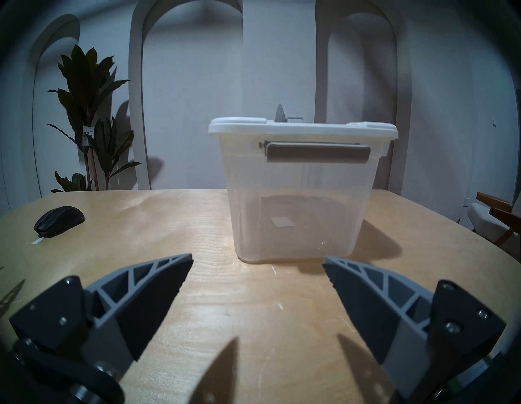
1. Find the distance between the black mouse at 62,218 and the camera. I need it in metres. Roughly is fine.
0.33 metres
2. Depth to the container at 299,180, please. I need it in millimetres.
204 millimetres
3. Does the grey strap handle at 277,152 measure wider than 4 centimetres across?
nope
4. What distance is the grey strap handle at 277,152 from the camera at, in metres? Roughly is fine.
0.17 metres
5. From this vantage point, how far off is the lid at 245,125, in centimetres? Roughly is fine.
18 centimetres
